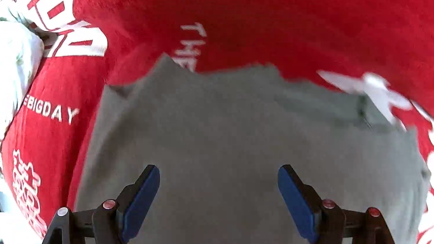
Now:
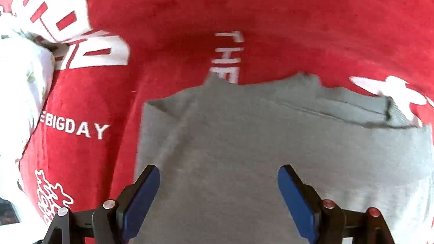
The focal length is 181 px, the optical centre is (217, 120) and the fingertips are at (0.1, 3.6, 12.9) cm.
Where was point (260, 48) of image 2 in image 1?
[221, 40]
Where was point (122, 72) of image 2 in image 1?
[99, 62]
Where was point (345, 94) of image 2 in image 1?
[313, 89]
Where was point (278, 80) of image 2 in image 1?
[232, 70]
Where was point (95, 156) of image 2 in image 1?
[63, 139]
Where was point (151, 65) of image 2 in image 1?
[123, 56]
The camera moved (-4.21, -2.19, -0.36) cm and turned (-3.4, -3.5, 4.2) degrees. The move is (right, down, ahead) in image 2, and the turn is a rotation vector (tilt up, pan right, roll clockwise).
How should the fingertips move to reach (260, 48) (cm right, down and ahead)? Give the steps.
Match in image 1: (221, 40)
Lens distortion: too large to triangulate
Depth ≈ 20.3 cm
Right of the camera ≈ 5.2 cm
Down from the camera ≈ -8.8 cm
From the fingertips = (right, down, depth) − fingertips = (5.2, -8.8, 20.3) − (0.1, 3.6, 12.9) = (5.1, -12.4, 7.4) cm
Between the fingers? no
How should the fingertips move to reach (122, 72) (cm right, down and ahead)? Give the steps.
Match in image 1: (99, 62)
Lens distortion: too large to triangulate
Depth ≈ 26.6 cm
Right of the camera ≈ -16.0 cm
Down from the camera ≈ -8.1 cm
From the fingertips = (right, down, depth) − fingertips = (-16.0, -8.1, 26.6) − (0.1, 3.6, 12.9) = (-16.1, -11.7, 13.7) cm
Between the fingers? no
